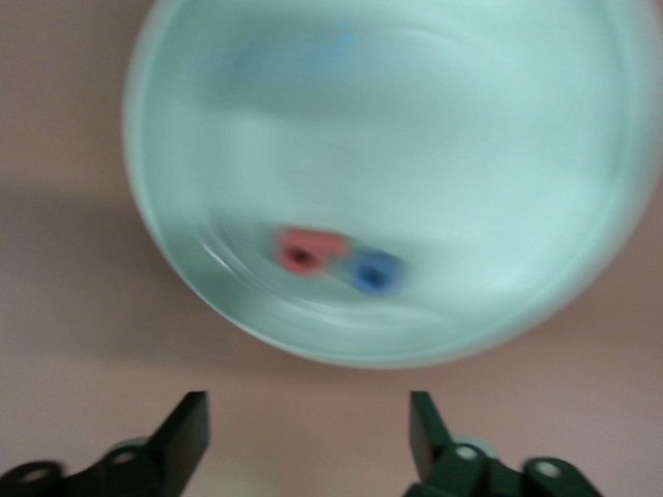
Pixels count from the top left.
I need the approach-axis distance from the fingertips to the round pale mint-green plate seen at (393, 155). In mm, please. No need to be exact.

The gripper's remaining advance to be level with the round pale mint-green plate seen at (393, 155) is 17 mm.

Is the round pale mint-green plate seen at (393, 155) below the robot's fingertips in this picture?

No.

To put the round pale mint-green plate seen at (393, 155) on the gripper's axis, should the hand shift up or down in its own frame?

For pointing at the round pale mint-green plate seen at (393, 155), the required vertical shift in the gripper frame is up.

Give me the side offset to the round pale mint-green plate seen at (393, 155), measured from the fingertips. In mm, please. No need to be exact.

Measured left/right from the fingertips, the round pale mint-green plate seen at (393, 155) sits 35 mm to the right.

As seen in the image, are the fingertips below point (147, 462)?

No.

